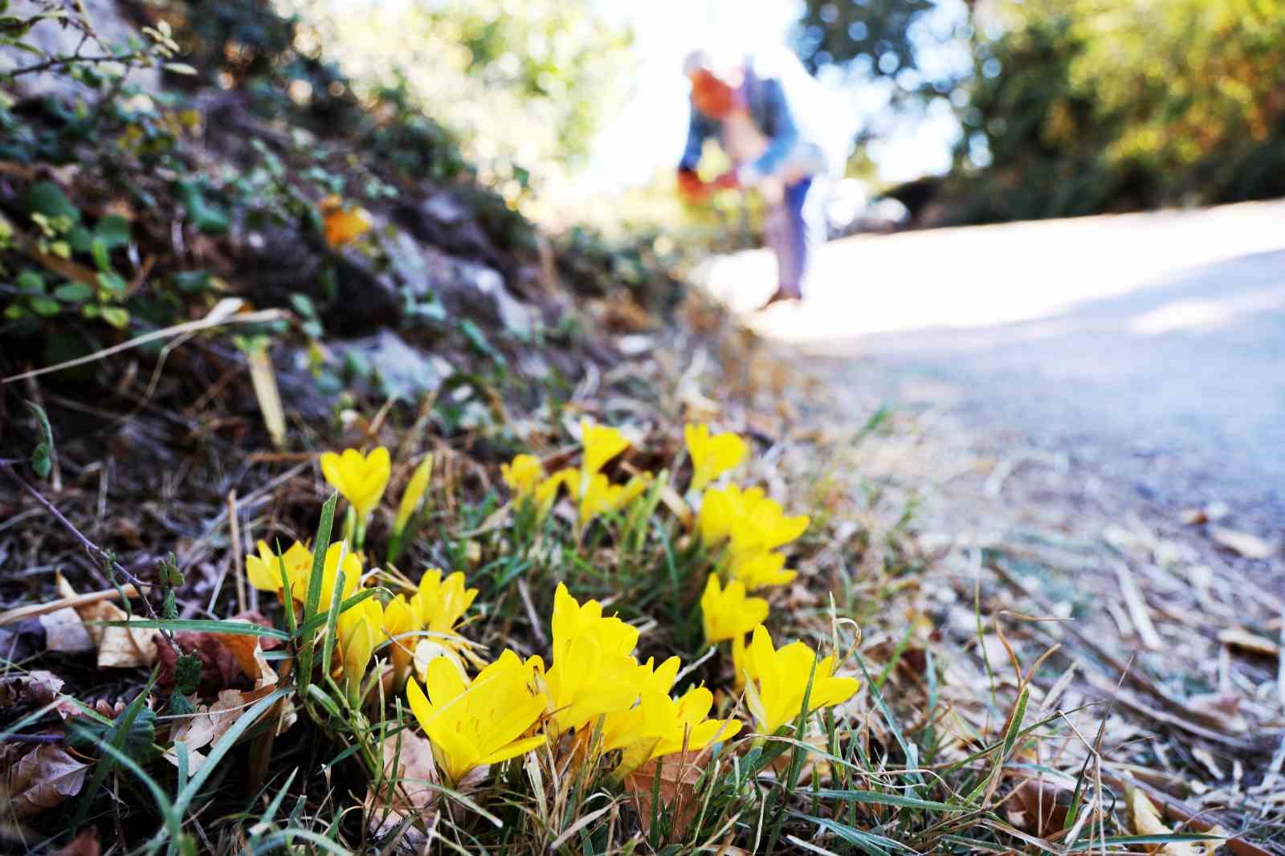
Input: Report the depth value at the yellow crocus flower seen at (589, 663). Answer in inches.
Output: 11.8 inches
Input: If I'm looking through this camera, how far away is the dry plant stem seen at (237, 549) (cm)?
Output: 45.0 centimetres
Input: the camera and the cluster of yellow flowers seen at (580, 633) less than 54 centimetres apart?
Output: yep
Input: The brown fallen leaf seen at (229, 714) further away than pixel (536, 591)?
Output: nope
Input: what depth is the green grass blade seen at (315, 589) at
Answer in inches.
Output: 13.0 inches
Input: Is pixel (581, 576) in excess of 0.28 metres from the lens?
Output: yep
